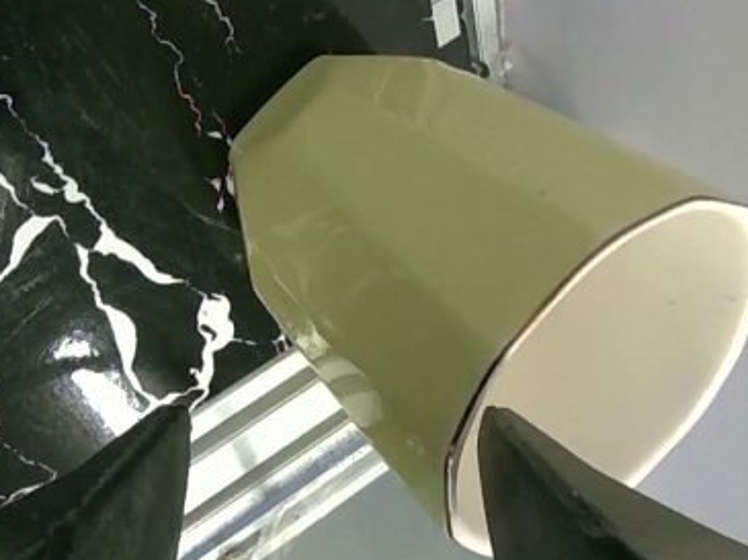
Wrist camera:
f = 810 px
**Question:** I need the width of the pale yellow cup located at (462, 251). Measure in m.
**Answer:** 0.07

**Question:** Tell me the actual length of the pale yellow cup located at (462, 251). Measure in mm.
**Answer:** 117

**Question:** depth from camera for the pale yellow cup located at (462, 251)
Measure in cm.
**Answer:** 14

